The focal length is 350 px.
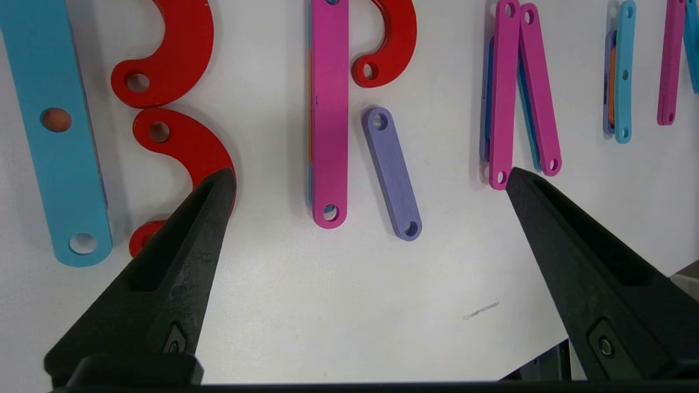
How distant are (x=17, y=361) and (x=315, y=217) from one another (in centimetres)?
14.3

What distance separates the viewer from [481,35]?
0.788 ft

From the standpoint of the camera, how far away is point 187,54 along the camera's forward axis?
0.156 m

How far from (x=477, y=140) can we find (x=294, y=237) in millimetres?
148

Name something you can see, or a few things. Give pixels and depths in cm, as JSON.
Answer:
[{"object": "short purple bar", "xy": [393, 172], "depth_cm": 21.4}]

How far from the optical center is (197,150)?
0.164 metres

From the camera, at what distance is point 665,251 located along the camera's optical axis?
40.1cm

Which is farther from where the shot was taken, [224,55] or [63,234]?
[224,55]

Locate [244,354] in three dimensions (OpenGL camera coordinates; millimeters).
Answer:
(-56, -89, -194)

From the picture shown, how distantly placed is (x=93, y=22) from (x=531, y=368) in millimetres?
403

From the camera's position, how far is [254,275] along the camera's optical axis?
192 mm

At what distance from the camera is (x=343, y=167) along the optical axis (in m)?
0.195

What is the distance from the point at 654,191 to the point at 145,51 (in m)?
0.478

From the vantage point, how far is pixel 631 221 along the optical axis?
36.1cm

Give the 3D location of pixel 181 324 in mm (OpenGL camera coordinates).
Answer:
(-36, -29, -78)

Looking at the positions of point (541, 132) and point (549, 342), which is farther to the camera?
point (549, 342)

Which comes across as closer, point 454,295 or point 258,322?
point 258,322

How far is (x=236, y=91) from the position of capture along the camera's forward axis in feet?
0.573
